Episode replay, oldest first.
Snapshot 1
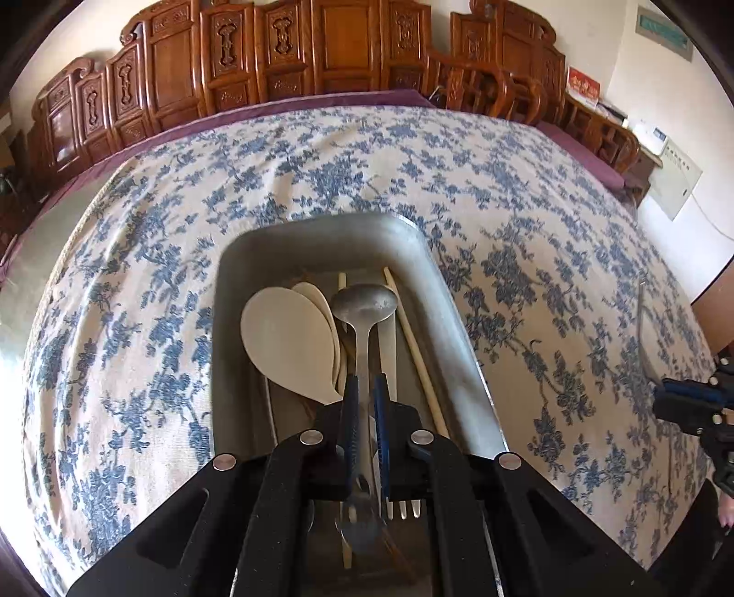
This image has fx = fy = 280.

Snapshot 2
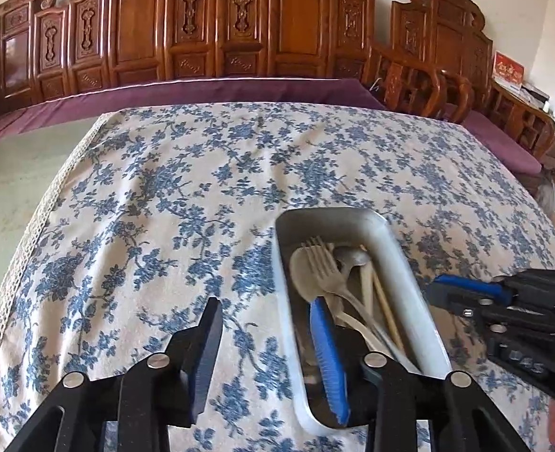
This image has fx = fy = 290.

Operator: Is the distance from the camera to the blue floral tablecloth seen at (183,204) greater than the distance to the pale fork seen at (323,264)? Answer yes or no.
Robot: yes
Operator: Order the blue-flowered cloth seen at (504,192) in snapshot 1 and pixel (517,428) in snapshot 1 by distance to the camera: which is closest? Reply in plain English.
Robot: Pixel (517,428) in snapshot 1 sits closer.
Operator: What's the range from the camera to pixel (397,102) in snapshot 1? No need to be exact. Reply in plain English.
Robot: About 79 centimetres.
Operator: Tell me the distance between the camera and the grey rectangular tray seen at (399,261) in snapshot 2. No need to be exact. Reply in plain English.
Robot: The grey rectangular tray seen at (399,261) in snapshot 2 sits about 27 centimetres away.
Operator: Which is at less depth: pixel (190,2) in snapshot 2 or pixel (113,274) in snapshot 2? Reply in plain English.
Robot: That's pixel (113,274) in snapshot 2.
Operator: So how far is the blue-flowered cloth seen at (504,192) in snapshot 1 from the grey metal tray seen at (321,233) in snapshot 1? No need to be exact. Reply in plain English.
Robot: 26 centimetres or so.
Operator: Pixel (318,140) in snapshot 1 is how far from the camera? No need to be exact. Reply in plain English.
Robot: Estimated at 34 centimetres.
